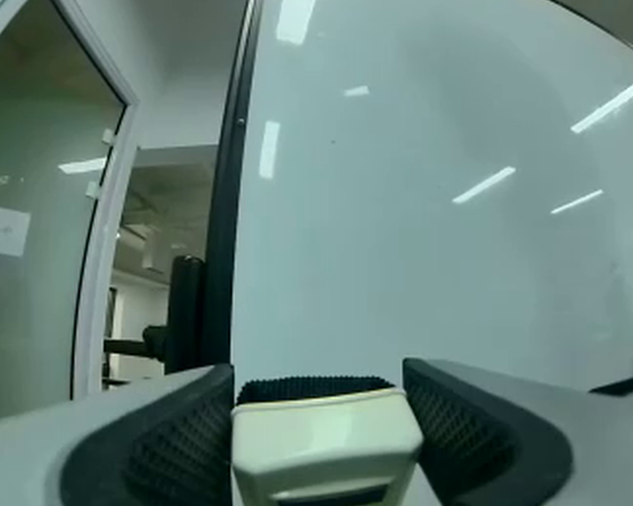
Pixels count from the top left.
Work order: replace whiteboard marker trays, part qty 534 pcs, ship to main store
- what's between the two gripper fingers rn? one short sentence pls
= A pale eraser with a dark bristly pad is between the gripper fingers.
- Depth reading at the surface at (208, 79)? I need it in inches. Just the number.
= 64.0
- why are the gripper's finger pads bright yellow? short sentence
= The finger pads aren't yellow, they're black.
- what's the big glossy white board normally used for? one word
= Writing
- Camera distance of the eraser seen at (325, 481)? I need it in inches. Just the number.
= 2.5
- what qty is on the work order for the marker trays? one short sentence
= The work order lists 534 pcs.
